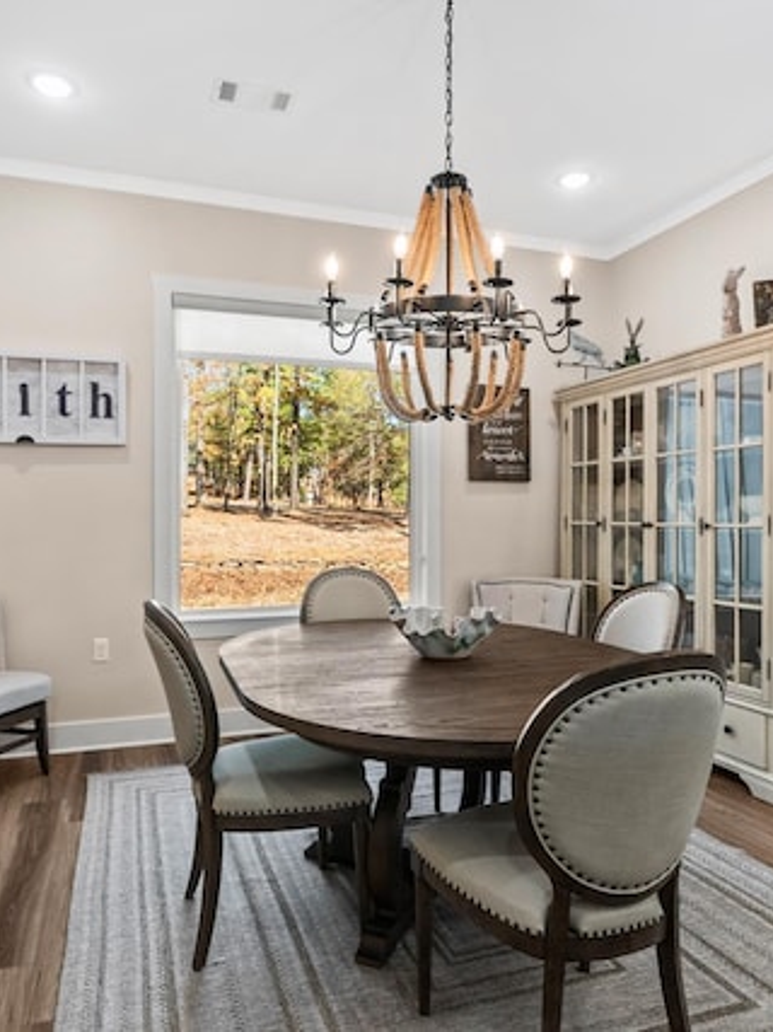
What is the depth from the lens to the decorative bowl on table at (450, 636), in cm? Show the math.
Edge pixels: (390, 619), (498, 622)
Actual span across the line of sight ≈ 33.6 cm
Apparent span = √((498 - 390)² + (622 - 619)²) = 108 px
Focal length ≈ 760 px
Depth = focal length · actual span / apparent span = 760 · 33.6 / 108 = 236.4 cm
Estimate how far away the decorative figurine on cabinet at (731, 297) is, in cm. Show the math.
Edge pixels: (734, 267), (730, 336)
Actual span across the line of sight ≈ 31.8 cm
Apparent span = √((734 - 730)² + (336 - 267)²) = 69 px
Depth = focal length · actual span / apparent span = 760 · 31.8 / 69 = 350.3 cm
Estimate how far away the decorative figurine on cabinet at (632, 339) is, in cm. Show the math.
Edge pixels: (638, 318), (629, 366)
Actual span across the line of sight ≈ 27.8 cm
Apparent span = √((638 - 629)² + (366 - 318)²) = 49 px
Depth = focal length · actual span / apparent span = 760 · 27.8 / 49 = 431.2 cm
